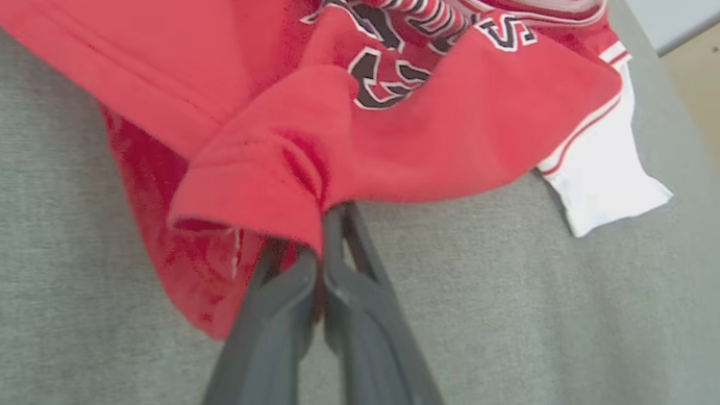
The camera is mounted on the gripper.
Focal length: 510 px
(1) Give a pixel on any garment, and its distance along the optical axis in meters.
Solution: (132, 2), 0.184 m
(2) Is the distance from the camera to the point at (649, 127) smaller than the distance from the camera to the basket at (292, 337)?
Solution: I can't see the basket here.
